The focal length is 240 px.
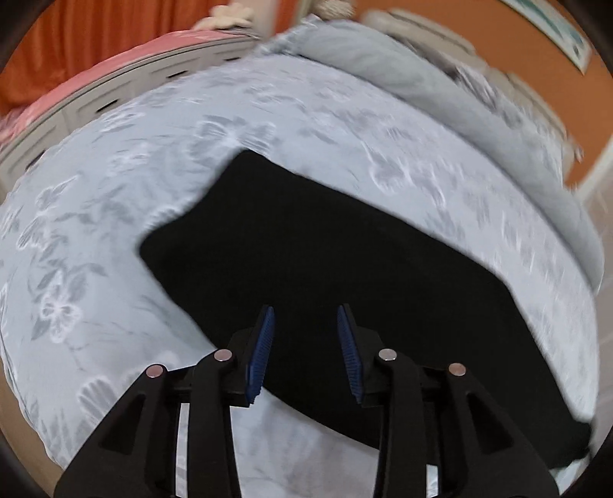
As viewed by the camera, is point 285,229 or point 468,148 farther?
point 468,148

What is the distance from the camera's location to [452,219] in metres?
0.31

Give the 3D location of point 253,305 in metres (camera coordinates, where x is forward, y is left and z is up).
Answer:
(0.176, 0.040, -0.043)

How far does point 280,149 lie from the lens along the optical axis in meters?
0.30

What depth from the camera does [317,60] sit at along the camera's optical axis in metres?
0.67

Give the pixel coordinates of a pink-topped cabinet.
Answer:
[95, 76]

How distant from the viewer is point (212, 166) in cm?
26.1

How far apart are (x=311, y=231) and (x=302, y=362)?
117 millimetres

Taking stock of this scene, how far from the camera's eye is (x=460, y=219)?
315mm

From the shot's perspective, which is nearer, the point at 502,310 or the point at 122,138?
the point at 502,310

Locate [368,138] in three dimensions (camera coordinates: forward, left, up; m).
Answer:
(0.380, -0.114, 0.200)

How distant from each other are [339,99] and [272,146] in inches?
11.49

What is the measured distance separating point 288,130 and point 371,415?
1.240ft

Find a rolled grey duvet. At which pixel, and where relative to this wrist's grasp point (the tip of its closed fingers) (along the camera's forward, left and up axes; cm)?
(440,88), offset (43.3, -46.2, 58.4)

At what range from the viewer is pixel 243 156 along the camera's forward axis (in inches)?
10.64

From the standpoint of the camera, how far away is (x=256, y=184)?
0.802ft

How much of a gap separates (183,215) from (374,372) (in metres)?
0.22

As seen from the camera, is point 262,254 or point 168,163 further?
point 168,163

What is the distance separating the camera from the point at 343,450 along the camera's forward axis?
5.17 inches
